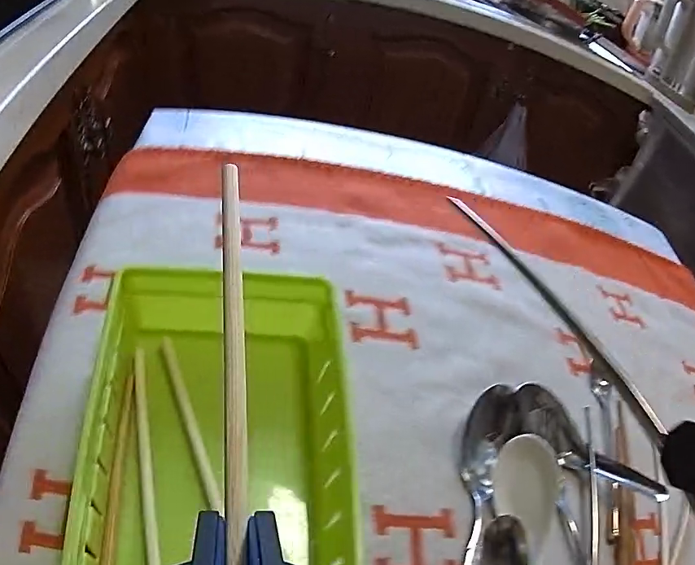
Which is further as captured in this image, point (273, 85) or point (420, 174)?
point (273, 85)

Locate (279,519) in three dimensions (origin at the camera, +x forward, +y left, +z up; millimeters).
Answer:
(218, 30, -113)

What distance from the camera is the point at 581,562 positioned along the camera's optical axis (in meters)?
0.24

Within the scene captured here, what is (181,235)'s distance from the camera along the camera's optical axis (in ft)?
1.12

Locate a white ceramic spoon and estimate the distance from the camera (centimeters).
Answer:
(530, 482), 25.3 centimeters

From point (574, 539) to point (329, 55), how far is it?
2.904 ft

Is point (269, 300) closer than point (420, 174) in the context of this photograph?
Yes

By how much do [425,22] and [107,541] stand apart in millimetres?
970

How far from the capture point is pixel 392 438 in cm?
26.8

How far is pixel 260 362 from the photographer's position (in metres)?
0.28

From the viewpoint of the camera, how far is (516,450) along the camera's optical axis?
259 mm

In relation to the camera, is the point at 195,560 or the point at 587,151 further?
the point at 587,151

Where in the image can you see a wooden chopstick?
[233, 372]

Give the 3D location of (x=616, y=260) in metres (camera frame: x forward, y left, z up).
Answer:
(0.495, -0.296, 0.041)

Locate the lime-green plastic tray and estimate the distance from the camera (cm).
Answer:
(330,421), 23.3 cm

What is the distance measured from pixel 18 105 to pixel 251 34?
65.4 centimetres

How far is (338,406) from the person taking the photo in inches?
8.96

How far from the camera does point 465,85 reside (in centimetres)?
97.5

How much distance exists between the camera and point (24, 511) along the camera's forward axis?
18.2cm

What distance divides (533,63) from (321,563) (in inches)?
41.01
